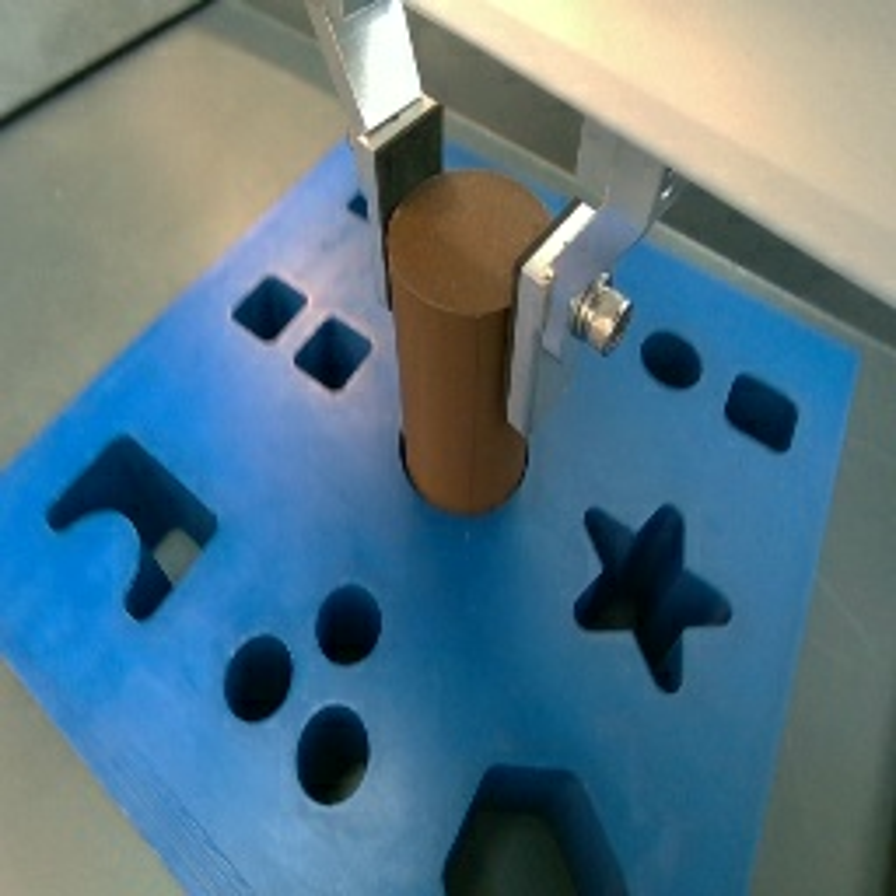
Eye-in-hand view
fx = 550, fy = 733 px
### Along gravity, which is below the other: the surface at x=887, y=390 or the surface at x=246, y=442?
The surface at x=887, y=390

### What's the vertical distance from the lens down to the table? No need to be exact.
Roughly 8 inches

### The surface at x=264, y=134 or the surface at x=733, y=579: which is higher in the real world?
The surface at x=733, y=579

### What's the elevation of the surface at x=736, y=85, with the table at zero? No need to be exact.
Roughly 6 inches

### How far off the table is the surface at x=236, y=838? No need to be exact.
Roughly 2 inches

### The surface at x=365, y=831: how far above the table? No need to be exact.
Roughly 2 inches

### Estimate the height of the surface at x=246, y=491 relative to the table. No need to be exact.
Roughly 2 inches

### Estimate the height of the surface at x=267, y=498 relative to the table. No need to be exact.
Roughly 2 inches

